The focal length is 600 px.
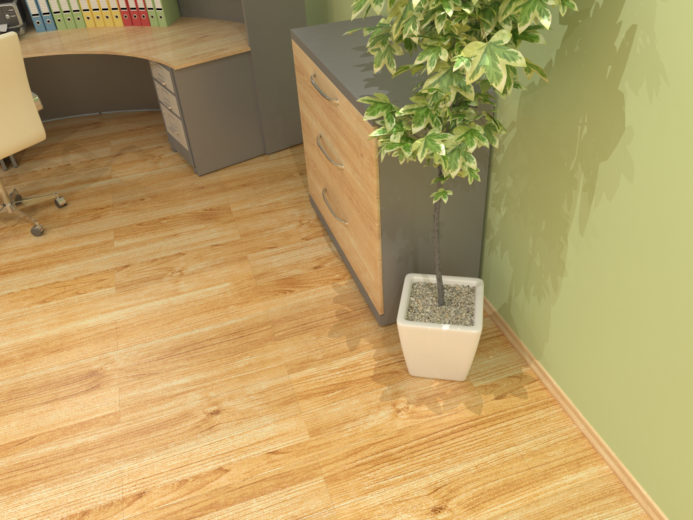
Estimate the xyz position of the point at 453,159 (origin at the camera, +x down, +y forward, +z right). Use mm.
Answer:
(-287, 1711, 306)

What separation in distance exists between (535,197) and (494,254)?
1.45ft

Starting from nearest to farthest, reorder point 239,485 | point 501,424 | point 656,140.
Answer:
point 656,140
point 239,485
point 501,424

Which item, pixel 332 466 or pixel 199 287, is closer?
pixel 332 466

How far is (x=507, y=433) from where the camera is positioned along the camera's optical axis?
6.95ft

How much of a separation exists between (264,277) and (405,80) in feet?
3.91

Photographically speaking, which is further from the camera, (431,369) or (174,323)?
(174,323)

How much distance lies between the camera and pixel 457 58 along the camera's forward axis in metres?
1.43

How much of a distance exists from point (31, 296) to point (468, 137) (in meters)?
2.32

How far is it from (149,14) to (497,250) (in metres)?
2.95

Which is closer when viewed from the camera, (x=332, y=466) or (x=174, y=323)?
(x=332, y=466)

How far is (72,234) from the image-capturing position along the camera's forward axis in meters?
3.34

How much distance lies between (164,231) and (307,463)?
1744mm

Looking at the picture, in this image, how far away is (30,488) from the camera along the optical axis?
2.06 metres

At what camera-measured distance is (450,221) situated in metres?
2.38

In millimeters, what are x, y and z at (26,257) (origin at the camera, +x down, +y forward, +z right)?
(-13, 3191, -1704)

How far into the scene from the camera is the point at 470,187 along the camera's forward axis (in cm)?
231

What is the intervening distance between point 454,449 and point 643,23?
1.42 m

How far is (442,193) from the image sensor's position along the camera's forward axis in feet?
5.88

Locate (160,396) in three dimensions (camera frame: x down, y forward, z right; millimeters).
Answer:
(536, 2357, -730)

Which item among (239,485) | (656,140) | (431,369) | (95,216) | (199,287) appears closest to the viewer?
(656,140)

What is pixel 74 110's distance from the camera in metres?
4.69

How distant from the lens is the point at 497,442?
209cm
